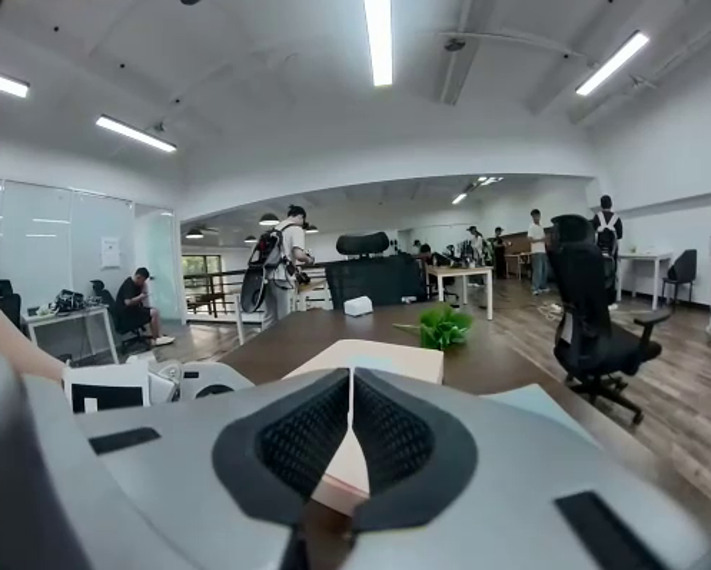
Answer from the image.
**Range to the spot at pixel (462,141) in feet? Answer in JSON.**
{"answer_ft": 8.8}

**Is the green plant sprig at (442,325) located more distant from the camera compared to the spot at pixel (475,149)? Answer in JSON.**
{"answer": false}

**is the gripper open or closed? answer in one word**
open

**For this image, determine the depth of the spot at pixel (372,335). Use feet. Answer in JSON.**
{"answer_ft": 2.3}

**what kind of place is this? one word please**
office

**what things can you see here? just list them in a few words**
gripper, green plant, pale box, office chairs, tables, people

